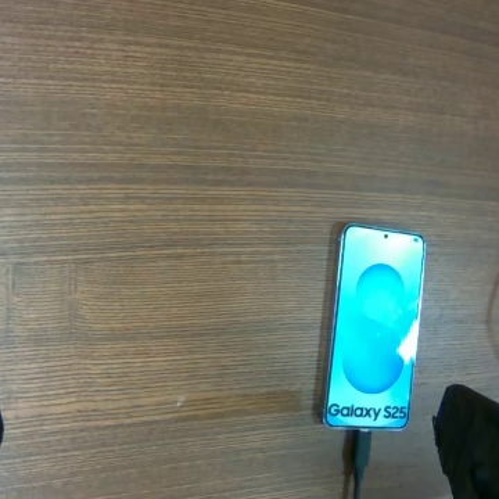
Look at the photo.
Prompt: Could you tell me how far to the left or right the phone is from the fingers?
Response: 11.4 cm right, approximately.

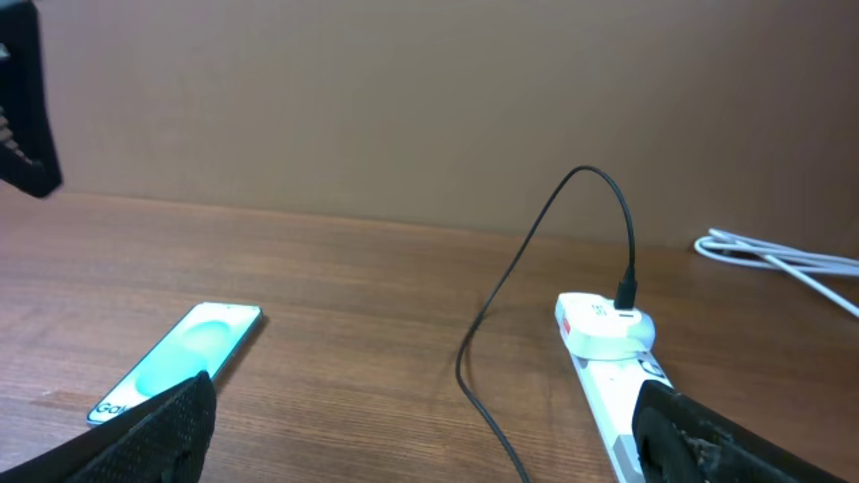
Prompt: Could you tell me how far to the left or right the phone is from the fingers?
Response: 19.6 cm left, approximately.

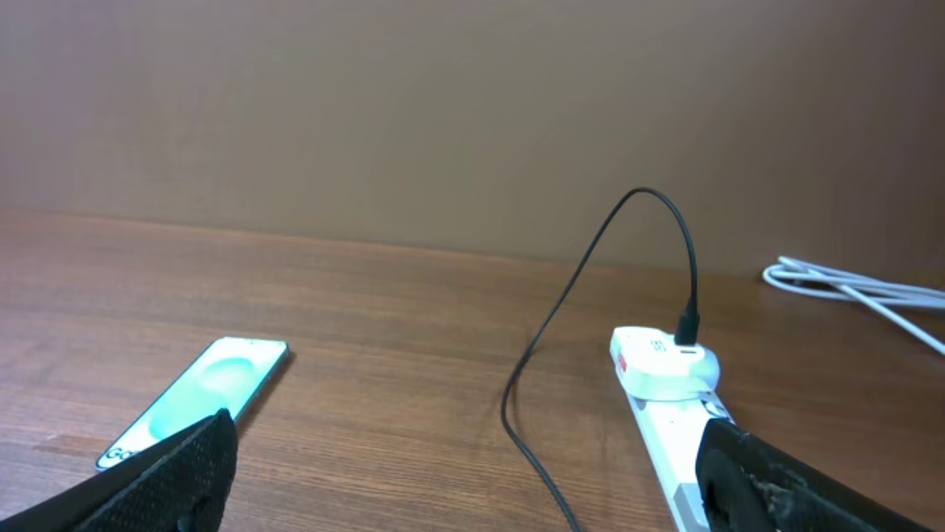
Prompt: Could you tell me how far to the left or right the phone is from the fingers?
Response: 19.4 cm left, approximately.

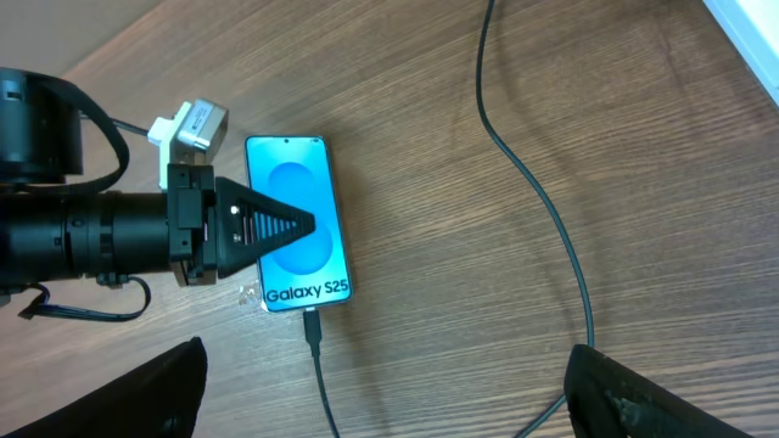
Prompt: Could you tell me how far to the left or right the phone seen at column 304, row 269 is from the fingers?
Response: 6.3 cm left, approximately.

